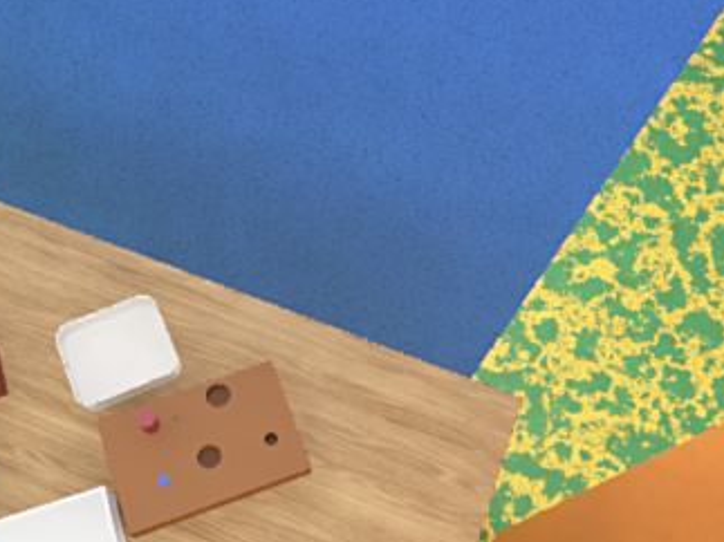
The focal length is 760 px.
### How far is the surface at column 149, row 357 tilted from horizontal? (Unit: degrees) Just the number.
0

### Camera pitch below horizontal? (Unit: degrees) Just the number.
64

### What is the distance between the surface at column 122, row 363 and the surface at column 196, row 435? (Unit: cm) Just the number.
14

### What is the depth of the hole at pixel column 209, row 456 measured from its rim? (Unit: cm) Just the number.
2

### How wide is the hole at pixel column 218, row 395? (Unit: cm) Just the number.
3

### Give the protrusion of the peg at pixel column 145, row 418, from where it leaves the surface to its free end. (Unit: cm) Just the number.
3

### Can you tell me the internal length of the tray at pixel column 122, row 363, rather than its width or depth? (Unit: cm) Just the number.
12

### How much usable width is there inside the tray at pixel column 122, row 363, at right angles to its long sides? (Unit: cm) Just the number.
11

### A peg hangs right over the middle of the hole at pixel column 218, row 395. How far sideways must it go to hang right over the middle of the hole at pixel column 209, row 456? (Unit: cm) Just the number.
7

